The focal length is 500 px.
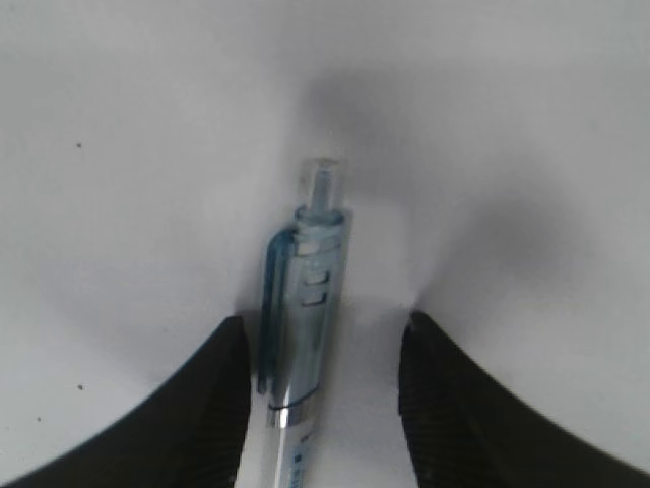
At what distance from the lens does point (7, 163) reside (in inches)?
4.35

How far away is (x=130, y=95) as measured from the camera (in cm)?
10.4

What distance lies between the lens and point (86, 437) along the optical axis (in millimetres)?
135

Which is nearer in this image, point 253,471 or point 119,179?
point 119,179

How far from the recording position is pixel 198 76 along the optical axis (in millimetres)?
102

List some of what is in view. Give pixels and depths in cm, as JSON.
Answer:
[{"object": "pen", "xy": [305, 296], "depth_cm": 10.5}]

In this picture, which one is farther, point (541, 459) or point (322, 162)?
point (322, 162)

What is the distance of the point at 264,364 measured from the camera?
116mm

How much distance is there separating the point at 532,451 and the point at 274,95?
7.7cm

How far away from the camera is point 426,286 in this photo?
114mm

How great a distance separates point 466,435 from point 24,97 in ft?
0.35

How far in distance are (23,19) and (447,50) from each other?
0.08 metres

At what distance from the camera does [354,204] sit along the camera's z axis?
10.8cm

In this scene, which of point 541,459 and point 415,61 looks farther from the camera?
point 415,61

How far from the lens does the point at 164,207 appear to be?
11.1cm

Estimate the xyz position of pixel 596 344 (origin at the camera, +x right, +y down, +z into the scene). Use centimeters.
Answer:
(6.2, 2.7, 11.5)

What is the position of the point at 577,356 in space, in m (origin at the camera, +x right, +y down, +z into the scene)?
(0.058, 0.031, 0.117)

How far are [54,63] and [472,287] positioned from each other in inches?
3.97
